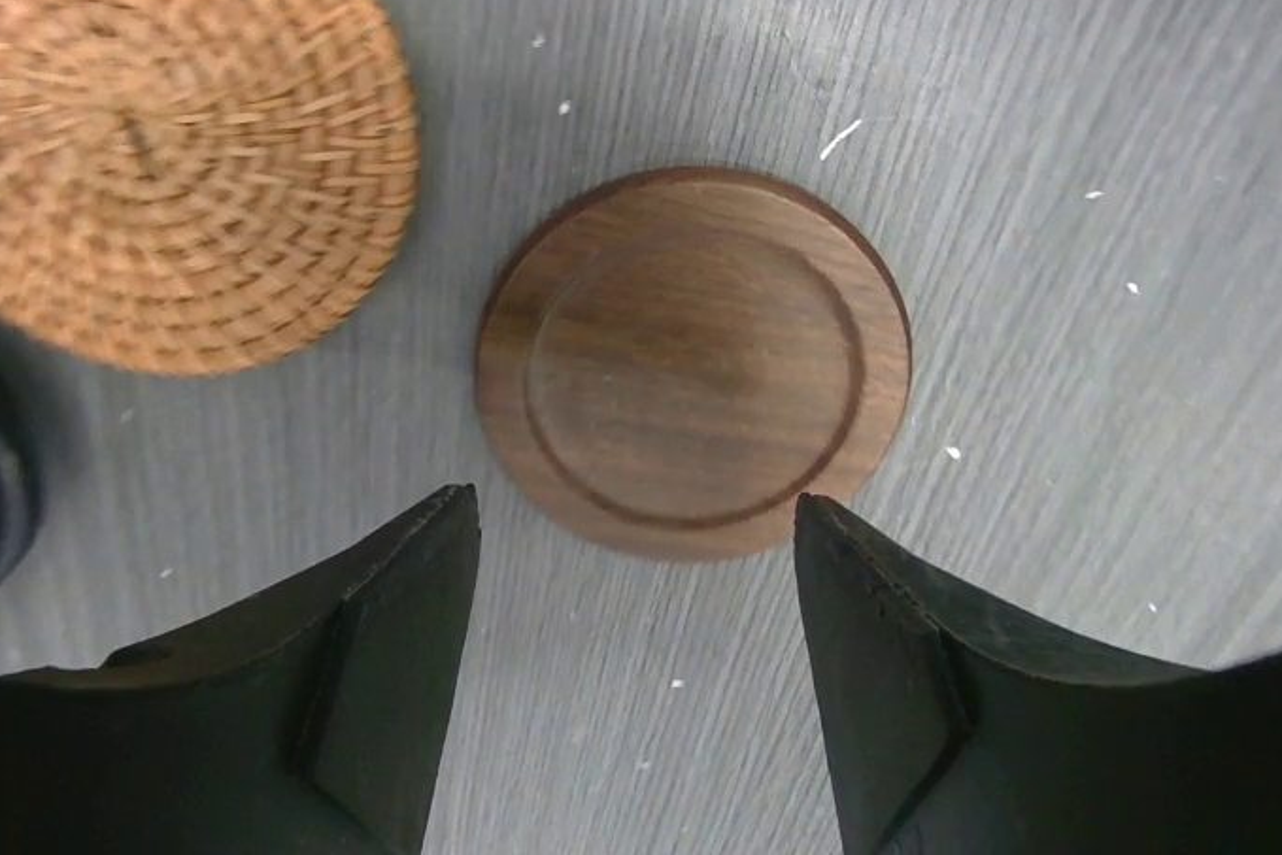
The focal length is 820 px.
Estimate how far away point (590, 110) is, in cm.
14.7
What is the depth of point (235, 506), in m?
0.187
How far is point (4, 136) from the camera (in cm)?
14.1
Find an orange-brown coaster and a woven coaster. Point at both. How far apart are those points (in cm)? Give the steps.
Orange-brown coaster: at (695, 350), depth ≈ 16.5 cm
Woven coaster: at (133, 148), depth ≈ 14.3 cm
Offset in the image plane ≈ 10.7 cm
Depth offset = 16.5 − 14.3 = 2.2 cm
Total distance = √(offset in the image plane² + depth offset²) = √(10.7² + 2.2²) = 10.9 cm
